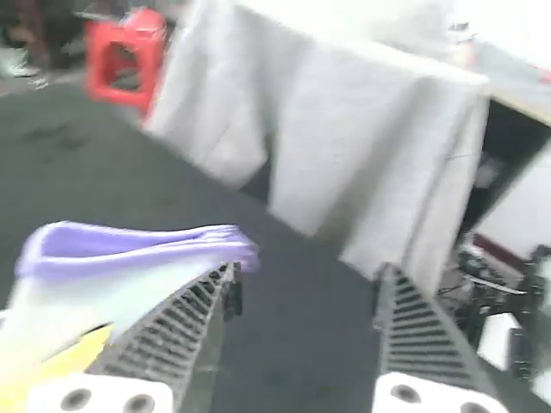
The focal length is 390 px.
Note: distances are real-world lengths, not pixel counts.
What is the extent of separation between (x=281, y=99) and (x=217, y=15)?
0.145m

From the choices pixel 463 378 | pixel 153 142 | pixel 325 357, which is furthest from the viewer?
pixel 153 142

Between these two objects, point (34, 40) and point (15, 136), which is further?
point (34, 40)

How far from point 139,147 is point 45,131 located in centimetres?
13.6

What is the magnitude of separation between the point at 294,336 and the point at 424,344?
15.10 inches

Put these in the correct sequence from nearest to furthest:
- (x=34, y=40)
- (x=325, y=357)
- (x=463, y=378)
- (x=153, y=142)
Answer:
(x=463, y=378)
(x=325, y=357)
(x=153, y=142)
(x=34, y=40)

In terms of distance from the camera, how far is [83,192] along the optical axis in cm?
52.4

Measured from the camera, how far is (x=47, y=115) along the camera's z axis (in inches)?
24.01

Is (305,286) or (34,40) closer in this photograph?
(305,286)

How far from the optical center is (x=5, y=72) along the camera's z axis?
1.792 metres

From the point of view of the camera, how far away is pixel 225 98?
0.616 m

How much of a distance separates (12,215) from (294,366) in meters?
0.381

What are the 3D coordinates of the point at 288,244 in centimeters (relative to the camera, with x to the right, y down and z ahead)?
(0.7, 5.5, 56.0)

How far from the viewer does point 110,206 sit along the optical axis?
1.704ft

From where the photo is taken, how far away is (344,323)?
0.492 meters

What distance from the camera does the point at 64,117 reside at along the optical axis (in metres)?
0.616

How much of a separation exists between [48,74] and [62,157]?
5.323 feet

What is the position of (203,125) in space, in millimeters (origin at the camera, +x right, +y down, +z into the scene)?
(-137, -140, 665)

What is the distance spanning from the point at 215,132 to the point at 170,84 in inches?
4.14

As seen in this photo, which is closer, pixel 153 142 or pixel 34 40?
pixel 153 142

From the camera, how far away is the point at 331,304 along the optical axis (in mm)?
507

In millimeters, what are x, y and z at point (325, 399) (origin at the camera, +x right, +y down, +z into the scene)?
(44, 207, 418)

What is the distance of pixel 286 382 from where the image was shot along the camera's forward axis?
0.420 meters
